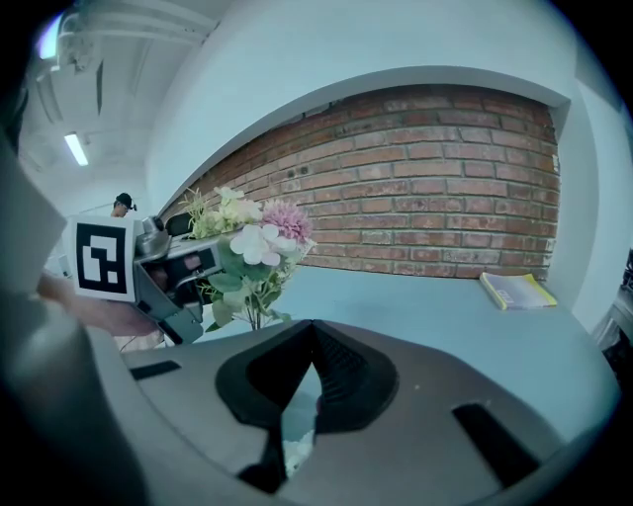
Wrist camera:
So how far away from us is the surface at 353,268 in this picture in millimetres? approximately 622 millimetres
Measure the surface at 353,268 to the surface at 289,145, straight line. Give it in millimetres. approximately 612 millimetres
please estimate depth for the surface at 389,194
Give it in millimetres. approximately 472 millimetres
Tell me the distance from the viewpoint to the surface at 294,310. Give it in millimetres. approximately 424 millimetres
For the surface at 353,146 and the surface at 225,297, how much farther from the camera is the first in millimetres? approximately 331 millimetres
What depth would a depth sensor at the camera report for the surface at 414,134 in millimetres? approximately 364 millimetres
